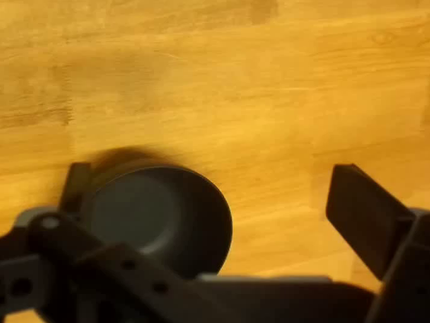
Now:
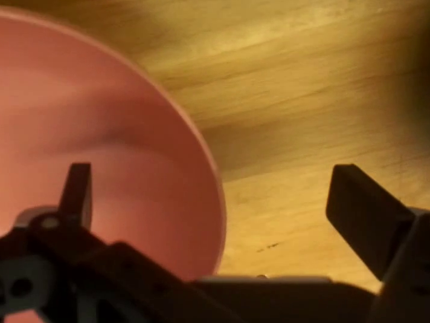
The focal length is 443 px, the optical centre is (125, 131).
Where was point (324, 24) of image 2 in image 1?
[20, 207]
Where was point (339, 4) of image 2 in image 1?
[26, 200]
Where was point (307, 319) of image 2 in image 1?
on the gripper
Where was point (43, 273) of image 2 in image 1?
on the gripper
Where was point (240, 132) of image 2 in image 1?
out of view
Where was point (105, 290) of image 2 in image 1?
on the gripper
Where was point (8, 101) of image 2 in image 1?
out of view
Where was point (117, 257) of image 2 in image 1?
on the gripper
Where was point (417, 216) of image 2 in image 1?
on the gripper
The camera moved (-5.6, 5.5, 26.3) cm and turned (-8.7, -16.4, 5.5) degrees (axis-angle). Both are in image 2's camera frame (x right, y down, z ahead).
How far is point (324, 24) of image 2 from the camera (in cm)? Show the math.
Same point in image 1: (20, 207)
Lens distortion: small
Without the rotation = (20, 207) rotated by (8.7, 16.4, -5.5) degrees = (154, 141)
Shift in x = 154 - 324 = -170 px
Pixels from centre = 154 - 125 = 29 px
Depth = (focal length * move right - pixels from centre * move ahead) / shift = (443 * (-5.6) - 29 * 26.3) / (-170) = (-2480.8 - 762.7) / (-170) = -3243.5 / (-170) = 19.1 cm
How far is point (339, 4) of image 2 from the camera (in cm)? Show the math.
Same point in image 1: (26, 200)
Lens distortion: small
Without the rotation = (26, 200) rotated by (8.7, 16.4, -5.5) degrees = (159, 134)
Shift in x = 159 - 339 = -180 px
Pixels from centre = 159 - 125 = 34 px
Depth = (focal length * move right - pixels from centre * move ahead) / shift = (443 * (-5.6) - 34 * 26.3) / (-180) = (-2480.8 - 894.2) / (-180) = -3375 / (-180) = 18.8 cm
